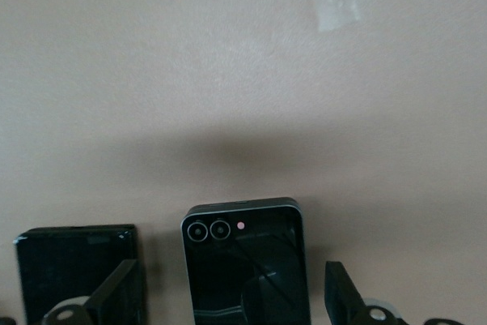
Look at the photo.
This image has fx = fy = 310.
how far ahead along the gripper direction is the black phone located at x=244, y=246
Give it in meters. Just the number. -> 0.017
